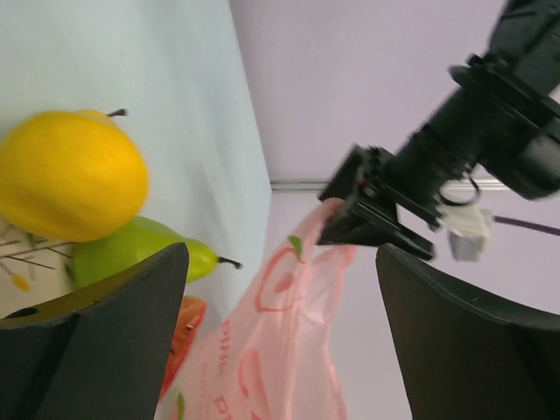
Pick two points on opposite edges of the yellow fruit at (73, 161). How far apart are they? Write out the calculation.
True size ~ 6.7 cm
Edges: (73, 112), (73, 241)
Apparent size = 241 - 112 = 129 px
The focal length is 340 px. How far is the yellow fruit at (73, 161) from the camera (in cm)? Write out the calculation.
Depth = focal length * true size / apparent size = 340 * 6.7 / 129 = 17.7 cm
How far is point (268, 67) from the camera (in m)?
0.72
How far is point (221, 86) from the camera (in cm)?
56.9
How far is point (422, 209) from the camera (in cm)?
31.4
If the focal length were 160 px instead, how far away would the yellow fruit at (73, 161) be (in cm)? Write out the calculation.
Depth = focal length * true size / apparent size = 160 * 6.7 / 129 = 8.3 cm
